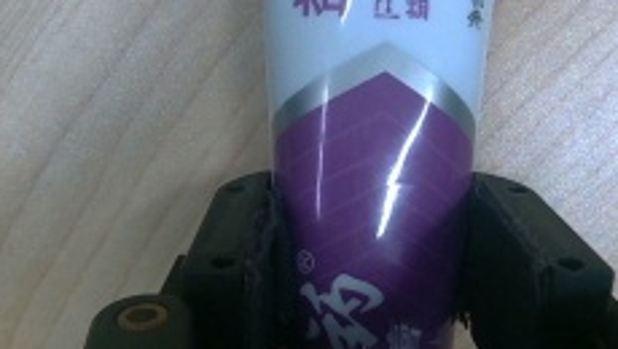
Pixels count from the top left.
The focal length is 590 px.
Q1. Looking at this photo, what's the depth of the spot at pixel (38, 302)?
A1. 11.7 centimeters

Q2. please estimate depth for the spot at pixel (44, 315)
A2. 11.7 centimeters

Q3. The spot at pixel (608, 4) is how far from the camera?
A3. 10.1 centimeters

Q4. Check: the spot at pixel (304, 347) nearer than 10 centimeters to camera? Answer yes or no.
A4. yes

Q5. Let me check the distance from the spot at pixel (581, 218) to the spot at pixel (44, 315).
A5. 10.6 centimeters

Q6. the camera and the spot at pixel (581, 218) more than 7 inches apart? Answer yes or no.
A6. no

